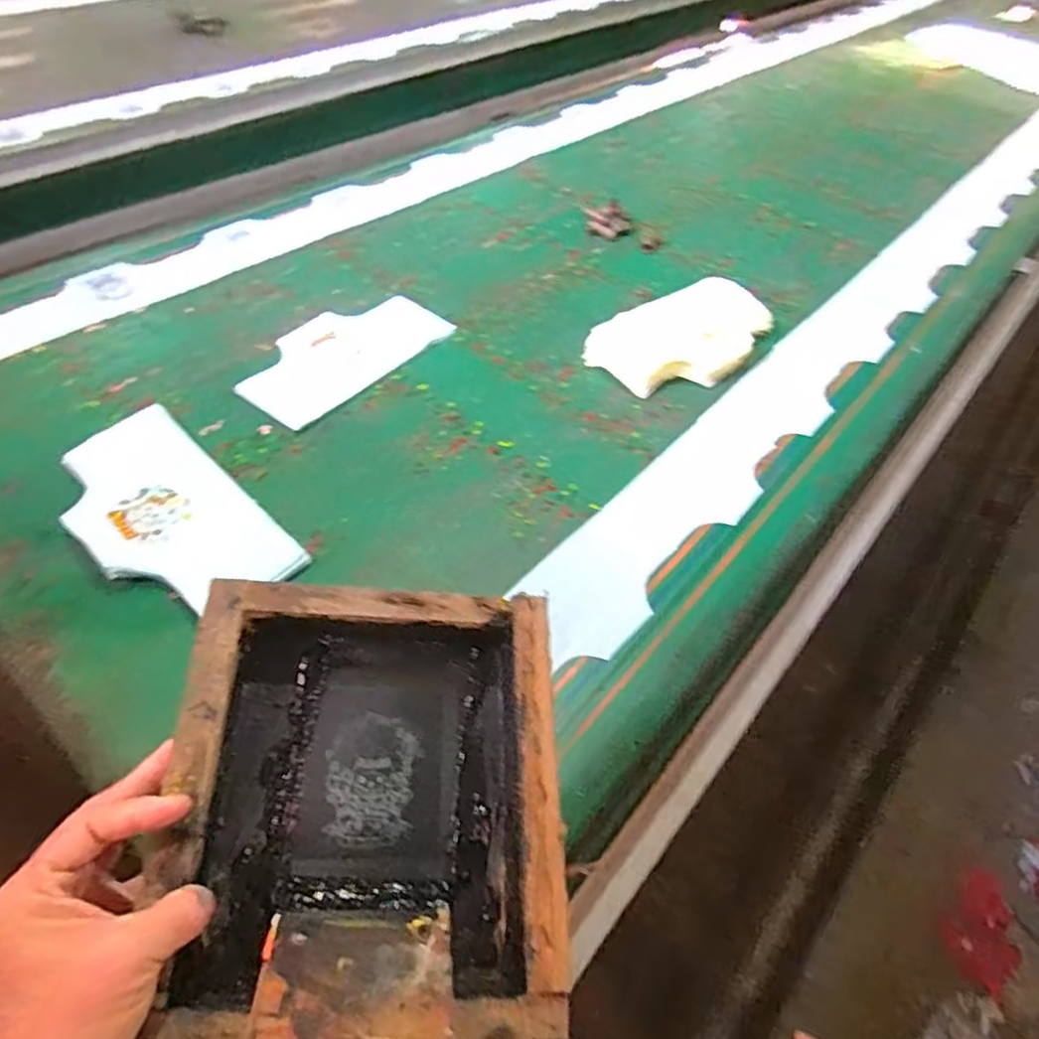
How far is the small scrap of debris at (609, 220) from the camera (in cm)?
134.9
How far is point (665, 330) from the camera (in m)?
1.04
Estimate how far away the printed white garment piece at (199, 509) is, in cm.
76.2
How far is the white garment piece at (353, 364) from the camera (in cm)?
101.0
